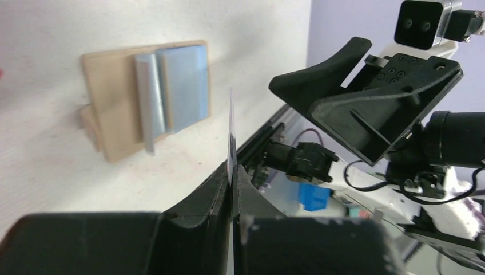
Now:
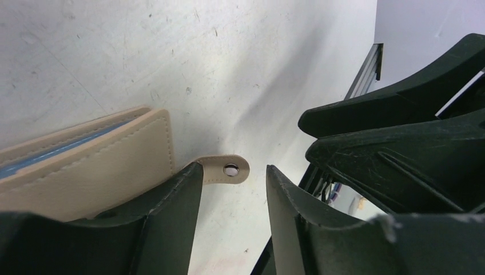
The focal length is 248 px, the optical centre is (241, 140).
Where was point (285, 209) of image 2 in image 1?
on the gripper
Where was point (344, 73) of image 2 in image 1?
hidden
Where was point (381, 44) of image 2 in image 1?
hidden
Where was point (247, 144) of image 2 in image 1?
[213, 90]
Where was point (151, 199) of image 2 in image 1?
on the gripper
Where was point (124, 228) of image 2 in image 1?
on the gripper
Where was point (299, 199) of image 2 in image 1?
on the gripper
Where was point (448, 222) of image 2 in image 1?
on the gripper
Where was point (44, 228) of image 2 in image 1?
on the gripper
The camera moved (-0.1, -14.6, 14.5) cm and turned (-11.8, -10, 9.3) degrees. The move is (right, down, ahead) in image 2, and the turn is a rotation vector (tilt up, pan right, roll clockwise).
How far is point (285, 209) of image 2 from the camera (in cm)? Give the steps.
In image 1: it moves with the camera, so can't triangulate
Depth ≈ 8.6 cm
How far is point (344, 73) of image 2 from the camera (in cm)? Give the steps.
In image 1: hidden, so can't triangulate
Depth ≈ 37.1 cm
